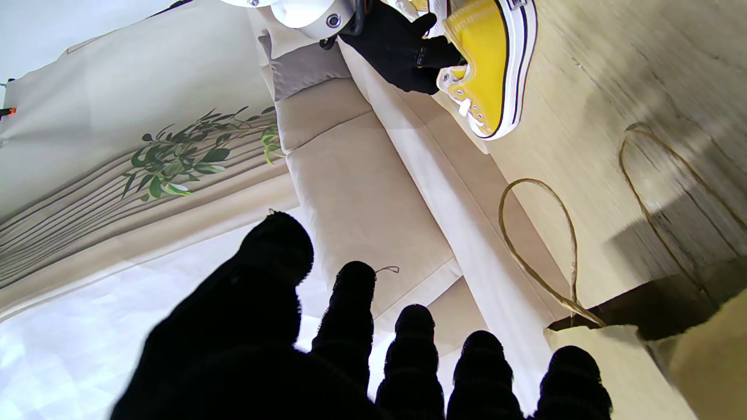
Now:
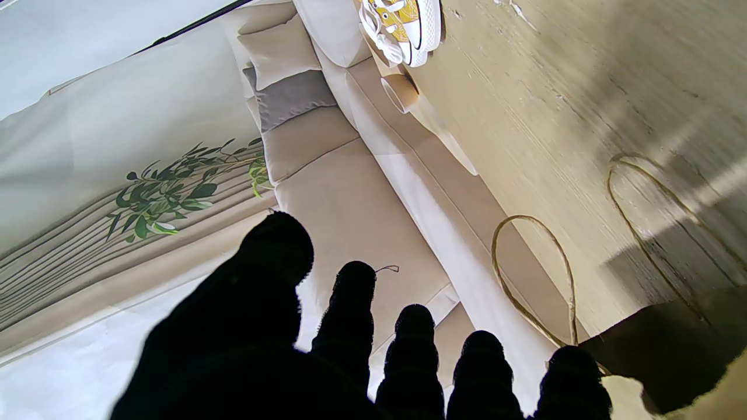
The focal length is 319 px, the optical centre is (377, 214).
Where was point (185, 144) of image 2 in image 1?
[200, 109]
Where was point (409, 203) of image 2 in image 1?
[419, 178]
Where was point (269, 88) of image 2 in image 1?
[284, 57]
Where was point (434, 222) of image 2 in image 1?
[443, 197]
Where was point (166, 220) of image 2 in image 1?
[180, 182]
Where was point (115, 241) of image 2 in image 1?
[130, 199]
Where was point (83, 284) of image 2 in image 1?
[99, 238]
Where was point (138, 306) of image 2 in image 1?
[151, 262]
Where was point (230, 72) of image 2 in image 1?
[245, 39]
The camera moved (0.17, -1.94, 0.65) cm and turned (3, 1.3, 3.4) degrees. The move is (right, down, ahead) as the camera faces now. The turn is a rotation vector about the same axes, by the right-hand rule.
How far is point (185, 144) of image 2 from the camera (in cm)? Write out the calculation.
Match in image 1: (200, 109)
Lens distortion: small
Without the rotation = (200, 109) rotated by (-3, -1.3, -3.4) degrees = (188, 137)
Disparity in y = 137 − 144 = -7 px, too small to triangulate
Depth ≈ 82.1 cm
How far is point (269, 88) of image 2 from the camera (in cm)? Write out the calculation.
Match in image 1: (284, 57)
Lens distortion: small
Without the rotation = (284, 57) rotated by (-3, -1.3, -3.4) degrees = (270, 82)
Disparity in y = 82 − 88 = -6 px, too small to triangulate
Depth ≈ 81.8 cm
